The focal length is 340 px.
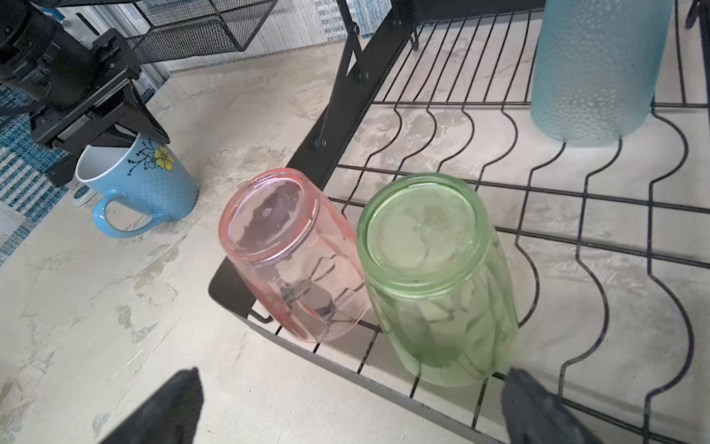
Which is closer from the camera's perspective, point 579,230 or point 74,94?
point 579,230

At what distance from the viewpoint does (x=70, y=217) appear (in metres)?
0.522

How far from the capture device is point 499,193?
27.7cm

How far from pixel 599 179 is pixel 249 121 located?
17.11 inches

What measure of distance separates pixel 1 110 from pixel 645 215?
856 mm

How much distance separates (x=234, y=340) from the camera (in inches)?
11.92

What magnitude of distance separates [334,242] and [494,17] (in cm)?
36.7

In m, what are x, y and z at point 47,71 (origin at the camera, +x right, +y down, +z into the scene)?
(-0.238, -0.109, 0.255)

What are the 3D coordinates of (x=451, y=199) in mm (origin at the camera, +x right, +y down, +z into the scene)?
(47, -11, 168)

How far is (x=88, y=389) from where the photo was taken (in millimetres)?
327

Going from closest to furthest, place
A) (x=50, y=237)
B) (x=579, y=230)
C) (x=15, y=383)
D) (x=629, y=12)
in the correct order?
(x=629, y=12) → (x=579, y=230) → (x=15, y=383) → (x=50, y=237)

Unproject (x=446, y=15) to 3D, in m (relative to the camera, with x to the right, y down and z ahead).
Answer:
(0.114, -0.242, 0.416)

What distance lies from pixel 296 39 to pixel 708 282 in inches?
23.73

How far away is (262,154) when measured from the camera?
0.445 metres

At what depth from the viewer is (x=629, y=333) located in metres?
0.203

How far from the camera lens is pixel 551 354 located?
0.211 m

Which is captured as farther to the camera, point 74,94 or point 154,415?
point 74,94

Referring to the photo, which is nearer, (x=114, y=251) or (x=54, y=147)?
(x=54, y=147)

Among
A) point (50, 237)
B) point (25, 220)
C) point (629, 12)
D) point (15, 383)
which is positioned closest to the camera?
point (629, 12)

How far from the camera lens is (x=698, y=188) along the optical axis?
0.746ft

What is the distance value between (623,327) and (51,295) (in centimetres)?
57.8

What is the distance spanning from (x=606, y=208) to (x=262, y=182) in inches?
9.35

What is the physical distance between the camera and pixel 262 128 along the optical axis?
0.481 meters
